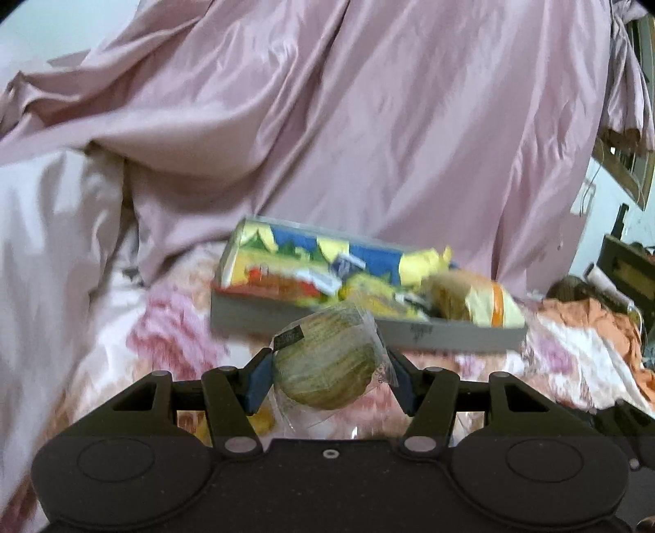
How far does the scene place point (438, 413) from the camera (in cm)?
7.1

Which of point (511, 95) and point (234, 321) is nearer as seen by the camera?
point (234, 321)

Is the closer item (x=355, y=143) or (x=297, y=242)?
(x=297, y=242)

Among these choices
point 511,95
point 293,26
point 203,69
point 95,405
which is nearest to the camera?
point 95,405

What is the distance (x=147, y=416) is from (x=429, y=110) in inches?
23.39

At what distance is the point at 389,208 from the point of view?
552mm

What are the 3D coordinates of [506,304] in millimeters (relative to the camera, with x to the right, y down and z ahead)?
(192, 24, 297)

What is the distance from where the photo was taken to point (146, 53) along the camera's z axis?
10.16 inches

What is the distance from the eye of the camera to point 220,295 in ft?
0.718

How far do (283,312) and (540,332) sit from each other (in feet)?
1.350

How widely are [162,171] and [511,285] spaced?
0.803 metres

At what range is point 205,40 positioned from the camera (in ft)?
1.013

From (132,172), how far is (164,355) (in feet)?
0.646

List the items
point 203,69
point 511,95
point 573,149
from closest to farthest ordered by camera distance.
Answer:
1. point 203,69
2. point 511,95
3. point 573,149

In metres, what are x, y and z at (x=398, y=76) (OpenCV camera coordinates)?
(0.129, -0.395, 0.482)

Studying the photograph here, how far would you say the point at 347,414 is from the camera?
10.74 inches

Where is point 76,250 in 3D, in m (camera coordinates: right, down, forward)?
(-0.216, -0.027, 0.191)

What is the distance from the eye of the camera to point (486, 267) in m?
0.704

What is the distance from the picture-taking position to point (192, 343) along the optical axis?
255mm

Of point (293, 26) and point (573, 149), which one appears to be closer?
point (293, 26)

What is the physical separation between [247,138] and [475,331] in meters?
0.336

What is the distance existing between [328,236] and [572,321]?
2.144 ft

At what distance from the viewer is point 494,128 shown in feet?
1.651
